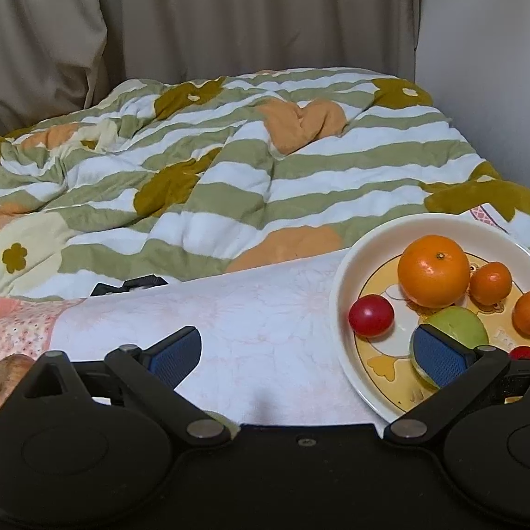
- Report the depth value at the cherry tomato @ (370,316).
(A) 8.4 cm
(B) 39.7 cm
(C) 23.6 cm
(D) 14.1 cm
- (C)
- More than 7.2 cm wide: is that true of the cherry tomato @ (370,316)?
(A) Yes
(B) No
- (B)
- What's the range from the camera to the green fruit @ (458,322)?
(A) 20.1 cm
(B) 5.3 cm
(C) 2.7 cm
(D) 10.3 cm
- (A)
